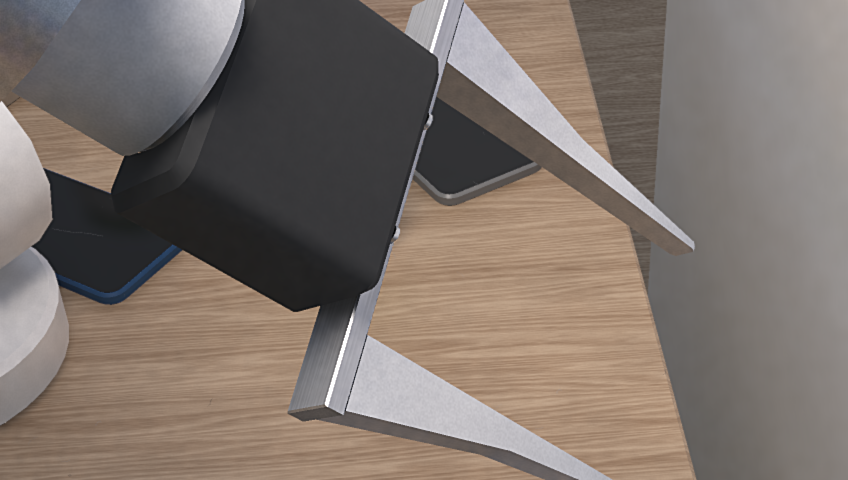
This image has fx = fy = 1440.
How much distance separates the camera from the surface at [4, 354]? Answer in millimeters. A rough figure will do. Don't use digits. -> Six hundred ninety-three millimetres
Report the depth value at the surface at [607, 55]. Answer in millimeters. A rough figure will do. Don't use digits. -> Two thousand six hundred fifty millimetres
The surface at [45, 364] or the surface at [809, 470], which one's closer? -> The surface at [45, 364]
How far off is the surface at [62, 212] from whoever took this picture? Answer in millimeters. A rough figure will do. Don't use digits. -> Eight hundred twenty-six millimetres
Depth estimate for the surface at [361, 378], please. Answer in millimeters. A rough figure will do. Don't use digits. -> Three hundred fifty-two millimetres
What distance is the surface at [194, 96] from the camera at? Answer in millimeters. A rough figure will do. Don't use digits. -> Three hundred twenty-two millimetres
